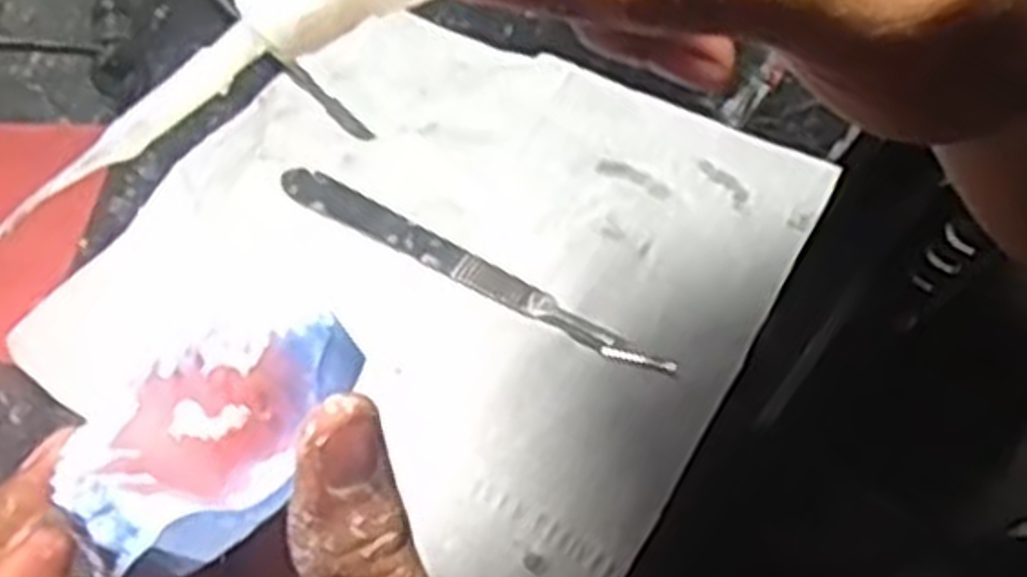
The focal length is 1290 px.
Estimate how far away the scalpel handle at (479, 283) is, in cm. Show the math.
Opposite edges: (281, 176), (676, 373)
True size ≈ 13.2 cm
Size in pixels = √((676 − 281)² + (373 − 176)²) = 441 px
Distance from the camera = focal length × true size / size in pixels = 1290 × 13.2 / 441 = 38.6 cm
